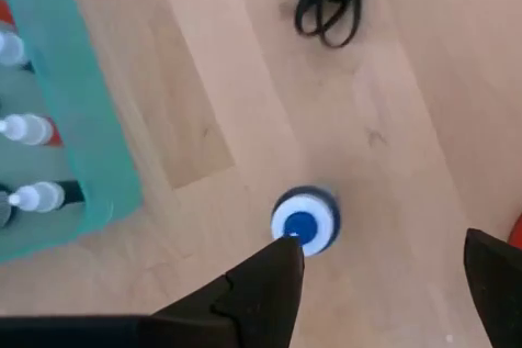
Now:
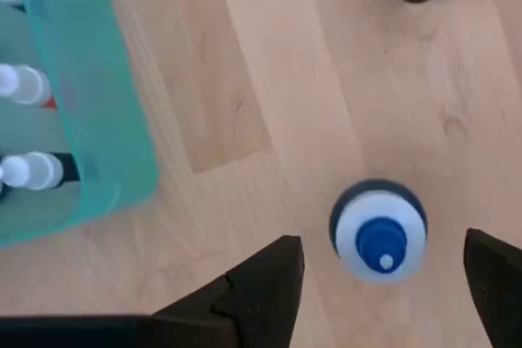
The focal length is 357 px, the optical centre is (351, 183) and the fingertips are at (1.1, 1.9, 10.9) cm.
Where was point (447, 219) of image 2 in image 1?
[376, 211]
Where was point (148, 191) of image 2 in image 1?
[135, 206]
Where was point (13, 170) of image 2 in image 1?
[27, 198]
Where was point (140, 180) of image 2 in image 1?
[128, 198]
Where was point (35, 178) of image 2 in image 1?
[44, 202]
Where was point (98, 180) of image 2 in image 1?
[95, 200]
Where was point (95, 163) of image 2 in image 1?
[93, 186]
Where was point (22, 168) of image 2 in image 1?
[34, 195]
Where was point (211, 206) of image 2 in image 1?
[188, 215]
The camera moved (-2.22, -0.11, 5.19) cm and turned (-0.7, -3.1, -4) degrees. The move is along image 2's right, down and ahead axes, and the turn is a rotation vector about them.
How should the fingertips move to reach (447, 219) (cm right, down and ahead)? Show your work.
Match in image 1: (376, 211)
Lens distortion: small
With the camera's turn undone = (376, 211) rotated by (0.7, 3.1, 4) degrees = (394, 209)
Disparity in x = 394 - 447 = -53 px
Pixels from centre = 394 - 351 = 43 px
Depth = (focal length * move right - pixels from centre * move ahead) / disparity = (357 * (-2.22) - 43 * 5.19) / (-53) = (-792.54 - 223.17) / (-53) = -1015.71 / (-53) = 19.2 cm
Right of the camera = (x - centre x) * depth / focal length = (447 - 351) * 19.2 / 357 = 5.2 cm
Down from the camera = (y - centre y) * depth / focal length = (219 - 183) * 19.2 / 357 = 1.9 cm
Offset = (right, down, depth) - fingertips = (5.2, 1.9, 19.2) - (1.1, 1.9, 10.9) = (4.1, 0.0, 8.3) cm
Would closing now pinch that exact spot? no
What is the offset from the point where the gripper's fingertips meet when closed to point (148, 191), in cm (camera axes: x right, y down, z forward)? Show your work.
Match in image 1: (135, 206)
Lens distortion: small, but there's too little parallax to triangulate reliably
Estimated depth ≈ 19.0 cm
Right of the camera = (x - centre x) * depth / focal length = (148 - 351) * 19.0 / 357 = -10.8 cm
Down from the camera = (y - centre y) * depth / focal length = (191 - 183) * 19.0 / 357 = 0.4 cm
Offset = (right, down, depth) - fingertips = (-10.8, 0.4, 19.0) - (1.1, 1.9, 10.9) = (-11.9, -1.5, 8.1) cm
Would closing now pinch that exact spot? no
